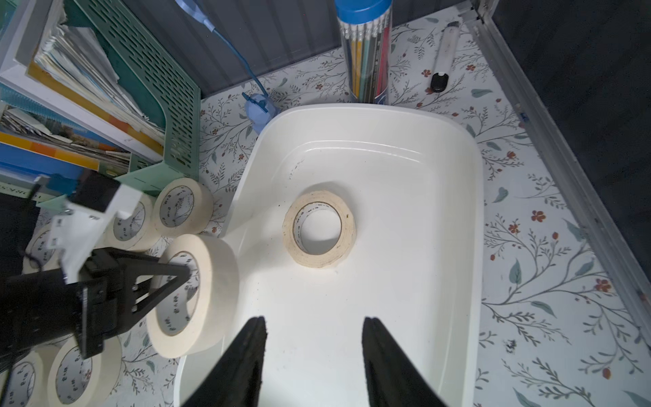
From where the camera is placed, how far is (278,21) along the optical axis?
485 millimetres

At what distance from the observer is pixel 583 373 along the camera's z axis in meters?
0.27

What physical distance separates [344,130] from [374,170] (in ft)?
0.28

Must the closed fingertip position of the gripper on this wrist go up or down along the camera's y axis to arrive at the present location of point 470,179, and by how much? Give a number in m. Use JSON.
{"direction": "up", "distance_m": 0.076}

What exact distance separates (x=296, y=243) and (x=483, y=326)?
0.934 feet

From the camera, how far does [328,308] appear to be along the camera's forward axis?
360mm

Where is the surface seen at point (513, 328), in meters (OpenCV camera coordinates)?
(0.261, 0.158, 0.302)

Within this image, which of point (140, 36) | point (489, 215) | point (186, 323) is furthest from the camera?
point (140, 36)

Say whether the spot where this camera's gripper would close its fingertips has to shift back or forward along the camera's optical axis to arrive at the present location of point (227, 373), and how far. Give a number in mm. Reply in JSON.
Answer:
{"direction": "back", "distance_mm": 23}

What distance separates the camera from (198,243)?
0.855ft

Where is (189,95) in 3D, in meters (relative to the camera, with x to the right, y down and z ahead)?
(-0.312, -0.238, 0.556)

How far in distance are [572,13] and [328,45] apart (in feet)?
1.36

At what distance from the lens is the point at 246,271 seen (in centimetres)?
40.5

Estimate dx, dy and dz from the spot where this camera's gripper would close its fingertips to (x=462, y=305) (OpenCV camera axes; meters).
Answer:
(0.170, 0.064, 0.171)

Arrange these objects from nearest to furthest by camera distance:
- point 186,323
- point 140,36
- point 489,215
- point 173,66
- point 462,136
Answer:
point 186,323 → point 462,136 → point 489,215 → point 140,36 → point 173,66

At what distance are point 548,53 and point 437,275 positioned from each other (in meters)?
0.38

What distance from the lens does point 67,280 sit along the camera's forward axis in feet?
0.66

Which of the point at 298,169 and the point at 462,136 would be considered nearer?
the point at 462,136

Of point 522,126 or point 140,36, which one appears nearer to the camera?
point 522,126

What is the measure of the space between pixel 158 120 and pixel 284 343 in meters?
0.46

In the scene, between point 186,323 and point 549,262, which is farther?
point 549,262

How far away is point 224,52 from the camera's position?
52.6 centimetres

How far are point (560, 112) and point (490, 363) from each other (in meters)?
0.37

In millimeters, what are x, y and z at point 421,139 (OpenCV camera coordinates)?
(171, -94, 375)

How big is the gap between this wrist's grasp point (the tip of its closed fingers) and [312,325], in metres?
0.29

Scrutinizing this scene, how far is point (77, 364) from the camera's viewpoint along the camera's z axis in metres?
0.42

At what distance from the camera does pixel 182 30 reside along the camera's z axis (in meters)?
0.48
